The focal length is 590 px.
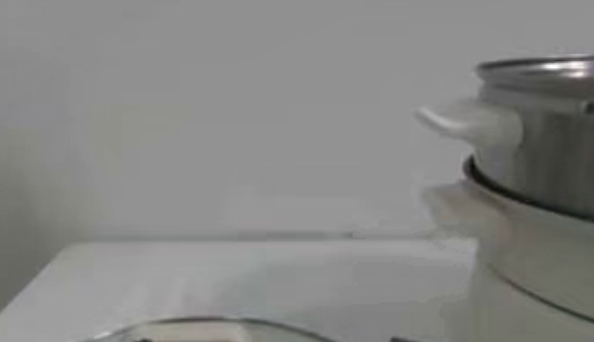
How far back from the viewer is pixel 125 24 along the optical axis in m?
0.671

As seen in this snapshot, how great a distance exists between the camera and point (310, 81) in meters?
0.693

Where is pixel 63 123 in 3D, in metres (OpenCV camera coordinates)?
(-0.281, -0.057, 0.692)

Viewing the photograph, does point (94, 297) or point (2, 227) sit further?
point (2, 227)

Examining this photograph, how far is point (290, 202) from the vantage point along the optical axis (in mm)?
721

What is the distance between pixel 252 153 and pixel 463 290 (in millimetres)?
283

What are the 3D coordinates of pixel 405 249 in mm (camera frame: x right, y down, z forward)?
(123, 91, 690)

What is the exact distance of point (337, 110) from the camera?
0.701 meters

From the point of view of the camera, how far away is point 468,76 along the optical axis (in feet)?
2.290

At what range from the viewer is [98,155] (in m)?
0.701

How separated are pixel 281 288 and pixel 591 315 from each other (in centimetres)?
30.9

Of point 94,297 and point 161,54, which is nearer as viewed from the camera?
point 94,297

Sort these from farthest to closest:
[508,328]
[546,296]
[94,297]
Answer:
1. [94,297]
2. [508,328]
3. [546,296]

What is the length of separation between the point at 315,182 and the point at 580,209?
41.2 centimetres

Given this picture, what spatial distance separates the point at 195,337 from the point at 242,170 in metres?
0.372

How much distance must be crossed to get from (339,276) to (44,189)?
378 mm

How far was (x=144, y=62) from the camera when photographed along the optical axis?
0.681m

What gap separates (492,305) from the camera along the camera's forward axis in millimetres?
399

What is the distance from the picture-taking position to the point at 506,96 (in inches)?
14.63

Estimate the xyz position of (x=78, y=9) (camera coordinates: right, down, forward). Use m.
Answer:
(-0.250, -0.183, 0.666)

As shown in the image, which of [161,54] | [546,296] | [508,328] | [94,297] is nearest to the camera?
[546,296]

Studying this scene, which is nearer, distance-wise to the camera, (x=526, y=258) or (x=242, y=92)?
(x=526, y=258)

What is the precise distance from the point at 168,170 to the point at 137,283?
0.533 ft
